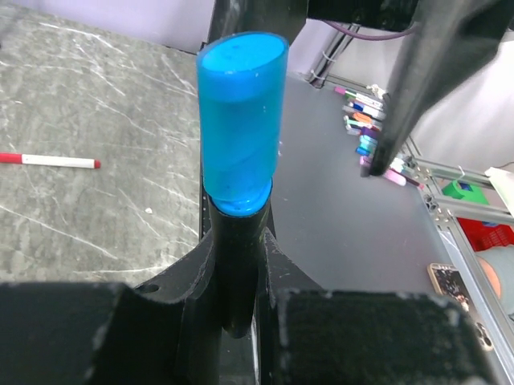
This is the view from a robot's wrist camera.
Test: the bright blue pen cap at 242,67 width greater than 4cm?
no
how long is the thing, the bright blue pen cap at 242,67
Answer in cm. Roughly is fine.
4cm
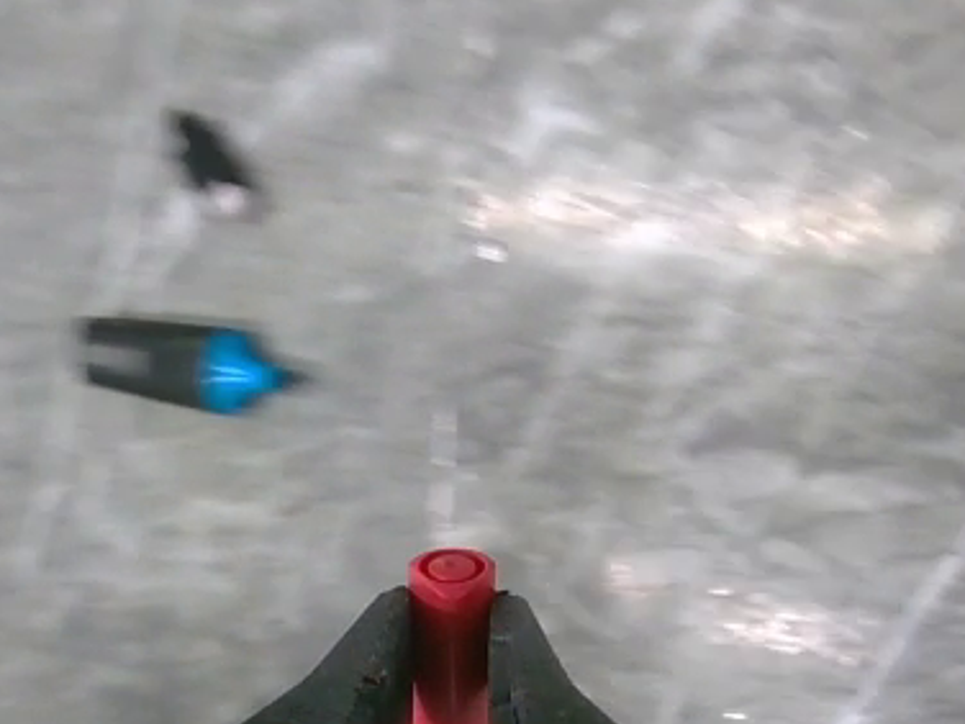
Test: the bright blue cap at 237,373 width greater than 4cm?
no
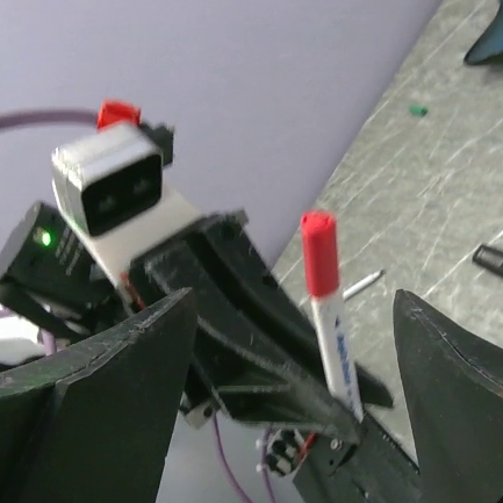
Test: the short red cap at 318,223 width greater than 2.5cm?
no
